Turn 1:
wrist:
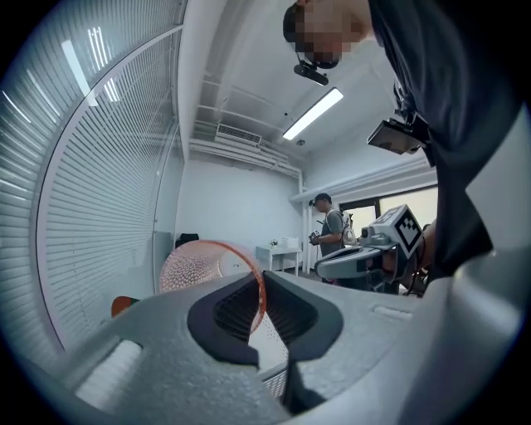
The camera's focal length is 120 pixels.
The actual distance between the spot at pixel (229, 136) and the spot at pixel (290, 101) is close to 1.35 metres.
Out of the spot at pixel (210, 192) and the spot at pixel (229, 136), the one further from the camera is the spot at pixel (210, 192).
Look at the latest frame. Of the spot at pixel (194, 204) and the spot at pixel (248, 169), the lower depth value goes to the spot at pixel (194, 204).
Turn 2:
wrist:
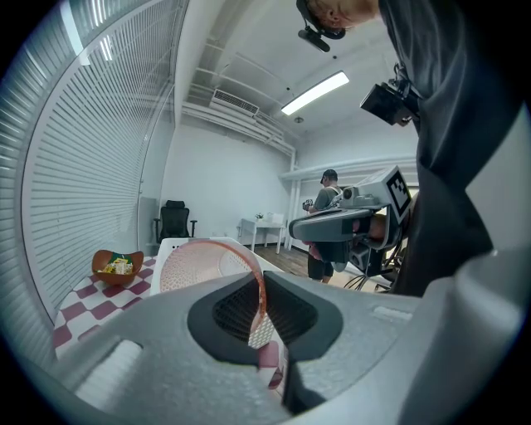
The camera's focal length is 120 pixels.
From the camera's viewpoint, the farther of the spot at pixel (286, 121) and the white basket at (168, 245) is the spot at pixel (286, 121).
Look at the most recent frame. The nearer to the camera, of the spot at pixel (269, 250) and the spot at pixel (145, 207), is the spot at pixel (145, 207).
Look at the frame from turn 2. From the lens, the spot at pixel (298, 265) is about 2.40 metres away.
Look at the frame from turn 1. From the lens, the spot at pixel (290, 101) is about 1.87 metres away.
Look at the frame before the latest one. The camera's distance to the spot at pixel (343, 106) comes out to 1.71 metres.
